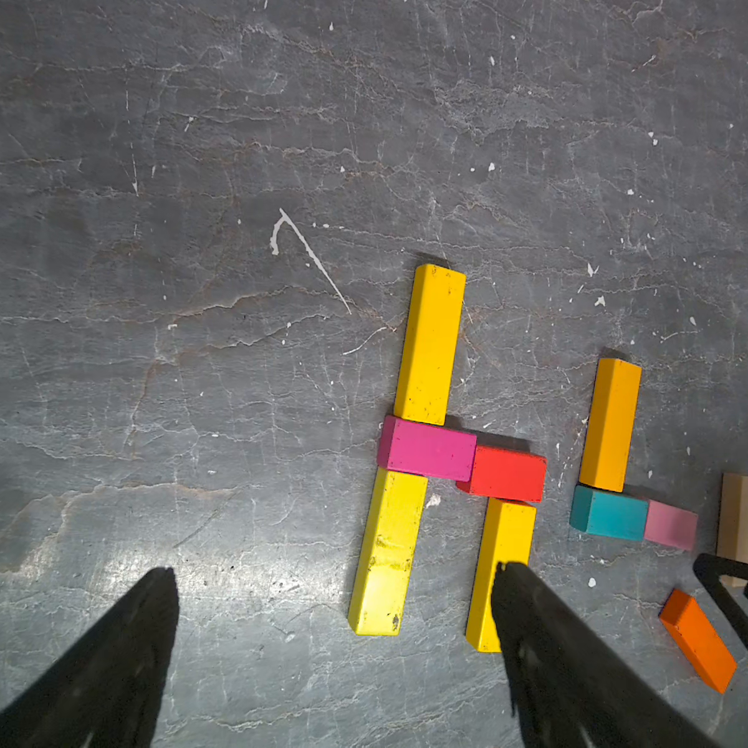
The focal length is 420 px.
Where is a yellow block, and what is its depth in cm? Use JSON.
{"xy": [618, 378], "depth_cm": 31.1}
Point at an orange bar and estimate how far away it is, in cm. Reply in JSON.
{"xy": [684, 619], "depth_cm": 33.7}
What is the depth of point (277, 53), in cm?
24.0
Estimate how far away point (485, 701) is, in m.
0.287
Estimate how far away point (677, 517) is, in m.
0.332
